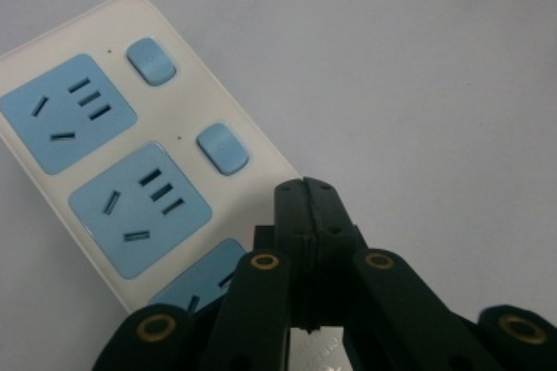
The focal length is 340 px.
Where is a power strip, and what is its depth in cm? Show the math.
Location: (98, 178)
Edges: (57, 215), (223, 90)
Apparent span = √((223 − 57)² + (215 − 90)²) = 208 px
Real span ≈ 6.9 cm
Depth = focal length × real span / apparent span = 340 × 6.9 / 208 = 11.3 cm
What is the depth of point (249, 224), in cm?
11.2
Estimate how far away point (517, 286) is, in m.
0.149
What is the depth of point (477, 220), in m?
0.154
